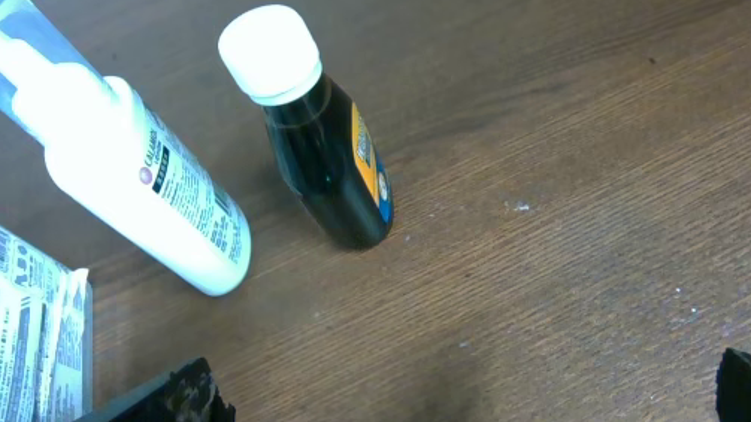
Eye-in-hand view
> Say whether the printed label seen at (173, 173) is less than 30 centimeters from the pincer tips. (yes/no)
Yes
